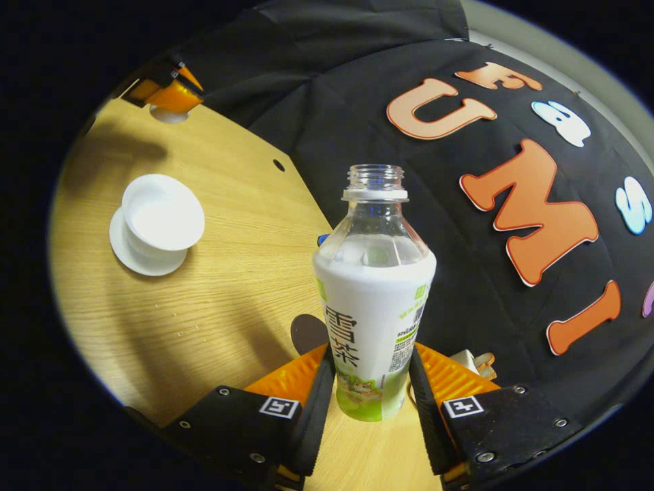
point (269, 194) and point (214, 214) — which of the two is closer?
point (214, 214)

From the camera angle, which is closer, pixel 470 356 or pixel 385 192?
pixel 385 192

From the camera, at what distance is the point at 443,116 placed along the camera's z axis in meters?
0.48

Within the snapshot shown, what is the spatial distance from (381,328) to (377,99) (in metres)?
0.80

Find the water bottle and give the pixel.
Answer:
(373, 300)

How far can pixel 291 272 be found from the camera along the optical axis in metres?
0.38

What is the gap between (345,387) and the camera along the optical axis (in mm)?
109

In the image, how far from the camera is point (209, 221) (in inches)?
11.72

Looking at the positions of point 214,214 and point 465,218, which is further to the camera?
point 465,218

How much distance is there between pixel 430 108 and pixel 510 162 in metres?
0.31

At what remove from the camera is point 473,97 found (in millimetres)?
429

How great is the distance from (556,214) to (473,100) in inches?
18.59

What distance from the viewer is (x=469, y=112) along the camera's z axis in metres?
0.44

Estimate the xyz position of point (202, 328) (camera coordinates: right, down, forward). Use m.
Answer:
(-0.136, 0.094, 0.190)

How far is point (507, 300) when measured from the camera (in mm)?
378

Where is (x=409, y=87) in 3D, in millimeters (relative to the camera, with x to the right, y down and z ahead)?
(242, -623, 530)

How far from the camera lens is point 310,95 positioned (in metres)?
0.71
